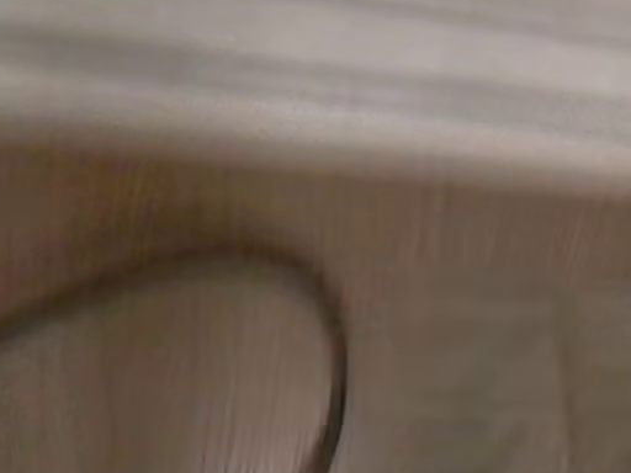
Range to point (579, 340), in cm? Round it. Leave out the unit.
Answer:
48
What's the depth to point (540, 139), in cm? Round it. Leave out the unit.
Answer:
38
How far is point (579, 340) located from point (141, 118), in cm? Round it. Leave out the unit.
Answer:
28
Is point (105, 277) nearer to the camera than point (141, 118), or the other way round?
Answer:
point (141, 118)
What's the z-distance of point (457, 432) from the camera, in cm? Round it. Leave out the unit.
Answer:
48
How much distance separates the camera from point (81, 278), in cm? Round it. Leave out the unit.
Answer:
44
